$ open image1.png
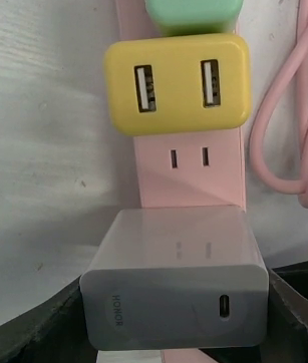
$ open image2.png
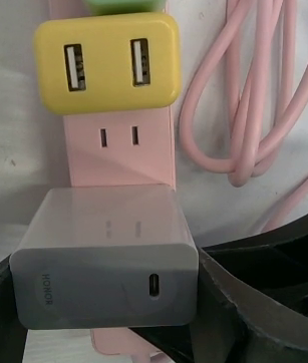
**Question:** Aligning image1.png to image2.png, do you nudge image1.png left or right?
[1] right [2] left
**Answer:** 2

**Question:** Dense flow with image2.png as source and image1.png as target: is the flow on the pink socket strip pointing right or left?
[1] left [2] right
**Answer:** 2

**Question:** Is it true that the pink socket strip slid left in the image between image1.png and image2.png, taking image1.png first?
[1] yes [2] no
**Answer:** 1

